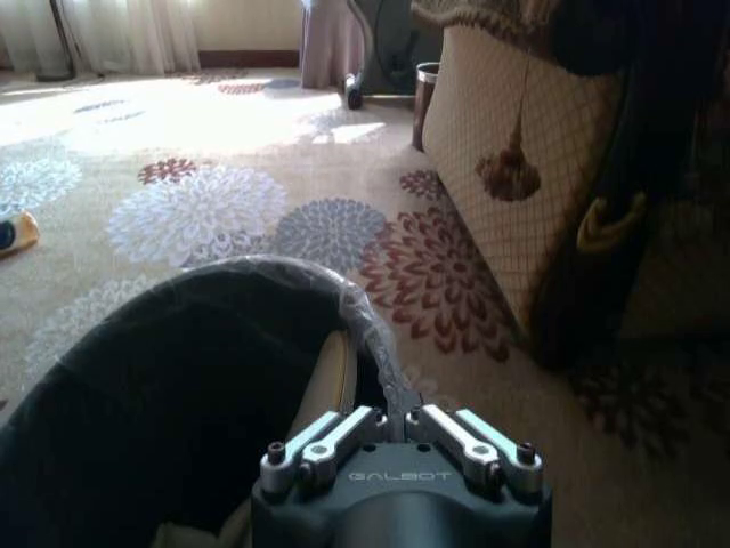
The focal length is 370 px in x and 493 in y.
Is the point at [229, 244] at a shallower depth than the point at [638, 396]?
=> no
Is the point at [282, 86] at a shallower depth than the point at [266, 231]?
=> no
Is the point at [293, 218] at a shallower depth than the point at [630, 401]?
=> no
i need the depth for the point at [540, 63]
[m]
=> 0.724 m
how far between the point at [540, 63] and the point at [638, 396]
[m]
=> 0.537 m
